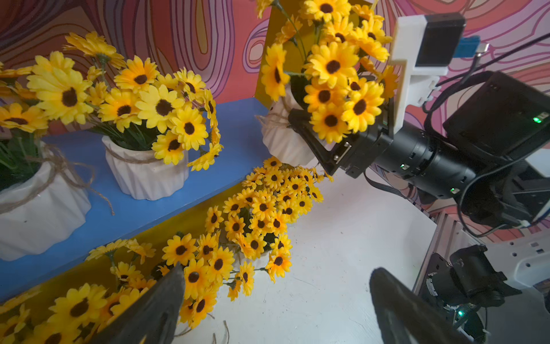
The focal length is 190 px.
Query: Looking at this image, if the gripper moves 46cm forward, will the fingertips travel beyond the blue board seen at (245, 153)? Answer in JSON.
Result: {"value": true}
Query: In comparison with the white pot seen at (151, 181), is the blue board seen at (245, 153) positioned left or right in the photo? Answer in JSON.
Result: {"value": "right"}
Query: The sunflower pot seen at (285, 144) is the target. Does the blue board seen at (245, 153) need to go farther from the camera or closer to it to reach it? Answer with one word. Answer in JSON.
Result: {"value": "closer"}
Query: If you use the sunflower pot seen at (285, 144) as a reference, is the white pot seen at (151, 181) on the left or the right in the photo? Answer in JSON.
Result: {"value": "left"}
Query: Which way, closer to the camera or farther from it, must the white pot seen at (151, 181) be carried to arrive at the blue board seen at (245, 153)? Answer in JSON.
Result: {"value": "farther"}
